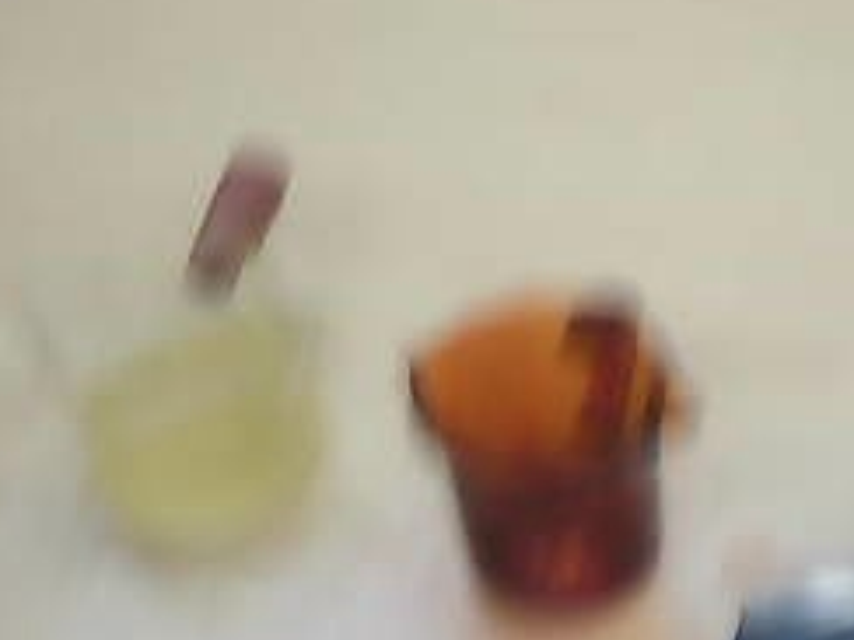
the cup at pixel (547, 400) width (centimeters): 5
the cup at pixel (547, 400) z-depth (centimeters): 39
